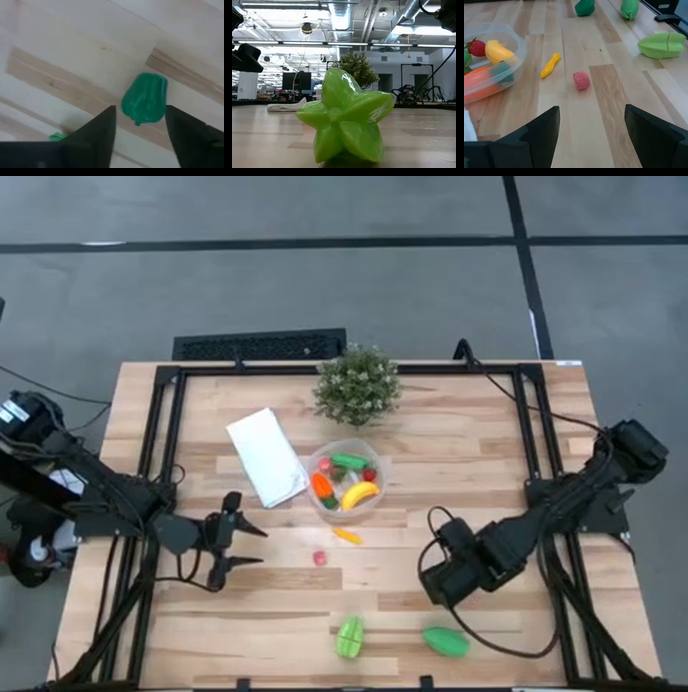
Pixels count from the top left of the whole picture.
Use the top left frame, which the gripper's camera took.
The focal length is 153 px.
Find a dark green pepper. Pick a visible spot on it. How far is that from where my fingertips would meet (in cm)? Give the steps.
Where the fingertips would meet: pixel (141, 111), depth ≈ 10.9 cm
Dark green pepper: pixel (144, 98), depth ≈ 14.6 cm
Forward = object depth − fingertip depth = 14.6 − 10.9 = 3.7 cm
Right of the fingertips ≈ 0.7 cm
Down from the fingertips ≈ -0.6 cm
Distance = √(forward² + right² + down²) = √(3.7² + 0.7² + (-0.6)²) = 3.8 cm
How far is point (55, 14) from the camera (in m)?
0.17
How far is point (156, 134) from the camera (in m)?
0.20
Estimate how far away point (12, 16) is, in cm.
16.8
